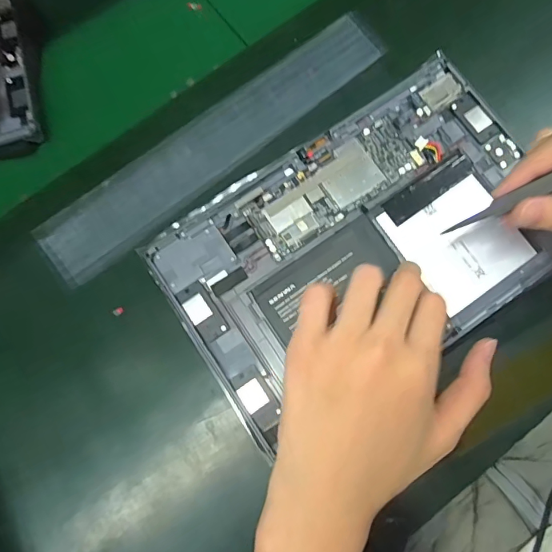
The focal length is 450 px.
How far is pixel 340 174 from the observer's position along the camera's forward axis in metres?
0.31

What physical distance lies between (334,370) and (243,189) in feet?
0.51

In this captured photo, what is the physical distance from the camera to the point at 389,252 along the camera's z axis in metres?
0.29

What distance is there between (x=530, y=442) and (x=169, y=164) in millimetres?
410

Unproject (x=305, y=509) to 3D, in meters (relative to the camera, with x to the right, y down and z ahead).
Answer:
(0.016, 0.113, 0.220)

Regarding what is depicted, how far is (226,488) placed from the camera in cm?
33.3

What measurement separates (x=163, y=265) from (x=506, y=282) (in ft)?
0.75

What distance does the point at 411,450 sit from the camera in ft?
0.71

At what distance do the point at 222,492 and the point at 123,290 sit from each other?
0.17m

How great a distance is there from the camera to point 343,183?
308mm

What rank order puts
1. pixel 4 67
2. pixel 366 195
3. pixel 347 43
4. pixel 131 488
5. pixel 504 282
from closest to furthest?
1. pixel 504 282
2. pixel 366 195
3. pixel 131 488
4. pixel 347 43
5. pixel 4 67

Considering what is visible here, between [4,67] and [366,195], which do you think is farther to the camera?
[4,67]

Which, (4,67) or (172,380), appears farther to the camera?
(4,67)

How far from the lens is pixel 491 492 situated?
40.1 cm

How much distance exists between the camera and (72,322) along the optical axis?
387 millimetres

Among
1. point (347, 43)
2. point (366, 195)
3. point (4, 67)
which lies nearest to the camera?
point (366, 195)

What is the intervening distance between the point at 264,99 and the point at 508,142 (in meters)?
0.21

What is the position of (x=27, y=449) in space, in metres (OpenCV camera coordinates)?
(-0.176, 0.126, 0.363)

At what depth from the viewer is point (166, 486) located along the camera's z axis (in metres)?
0.34

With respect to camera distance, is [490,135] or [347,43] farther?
[347,43]

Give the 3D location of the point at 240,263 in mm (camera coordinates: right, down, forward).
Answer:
(-21, -9, 310)

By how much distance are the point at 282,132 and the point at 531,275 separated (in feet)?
0.76

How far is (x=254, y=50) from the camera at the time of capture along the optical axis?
408mm
